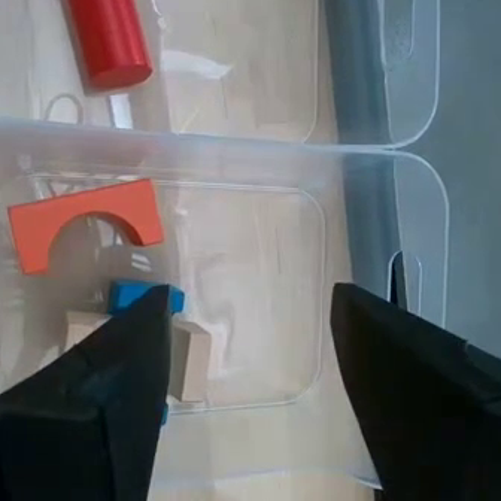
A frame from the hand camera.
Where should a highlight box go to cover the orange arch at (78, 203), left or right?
left
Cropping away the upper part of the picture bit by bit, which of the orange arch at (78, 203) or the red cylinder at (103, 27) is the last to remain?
the orange arch
